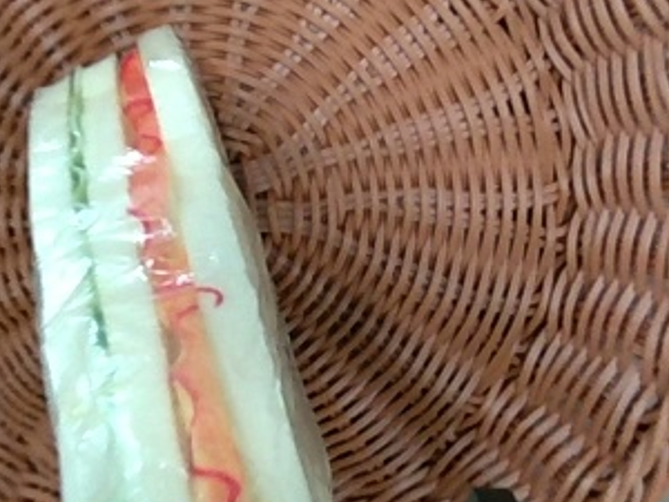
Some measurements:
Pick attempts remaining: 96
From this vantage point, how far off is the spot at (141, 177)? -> 208 mm
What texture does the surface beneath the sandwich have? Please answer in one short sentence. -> The surface has a woven, wicker-like texture.
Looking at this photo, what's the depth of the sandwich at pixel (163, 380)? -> 183 mm
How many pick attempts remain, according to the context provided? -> 96 pick attempts
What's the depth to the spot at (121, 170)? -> 210 mm
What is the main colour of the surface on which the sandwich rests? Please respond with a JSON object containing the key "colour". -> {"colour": "brown"}
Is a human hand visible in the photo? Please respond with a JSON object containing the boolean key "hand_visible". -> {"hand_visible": false}
